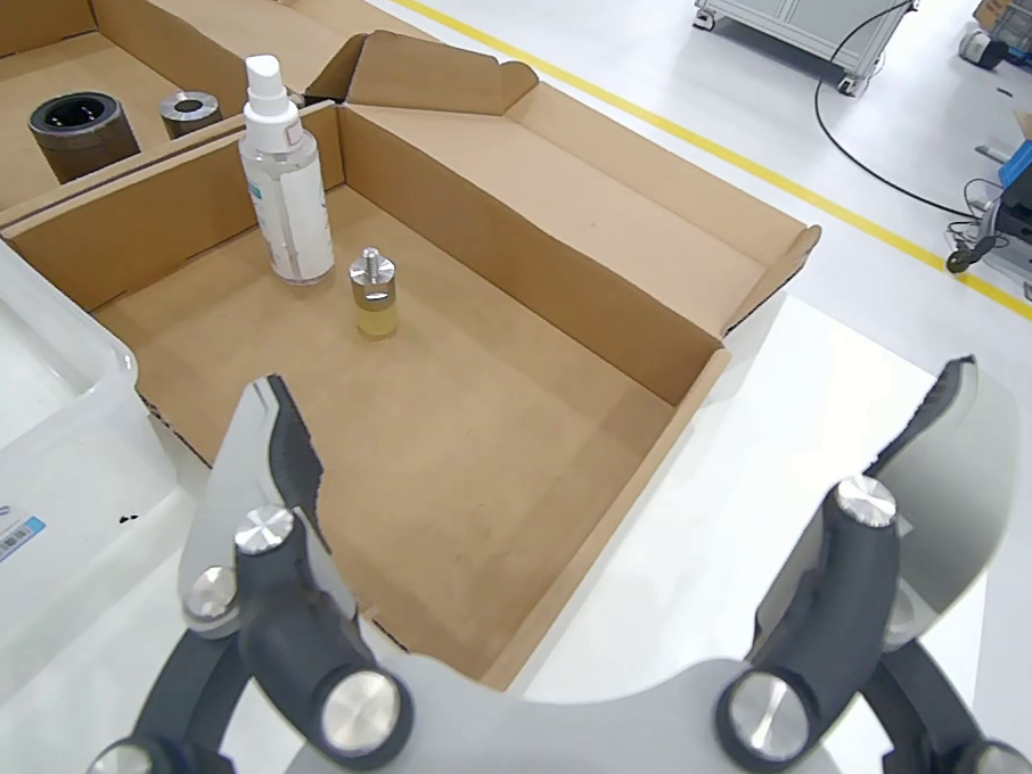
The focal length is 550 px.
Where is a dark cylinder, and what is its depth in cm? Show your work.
Location: (84, 131)
Edges: (41, 149), (123, 113)
Size in the image = √((123 − 41)² + (149 − 113)²) = 90 px
Real size ≈ 5.1 cm
Distance from the camera = focal length × real size ÷ size in the image = 550 × 5.1 ÷ 90 = 31.2 cm
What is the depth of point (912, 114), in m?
2.636
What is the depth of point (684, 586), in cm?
29.7
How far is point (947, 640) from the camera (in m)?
0.304
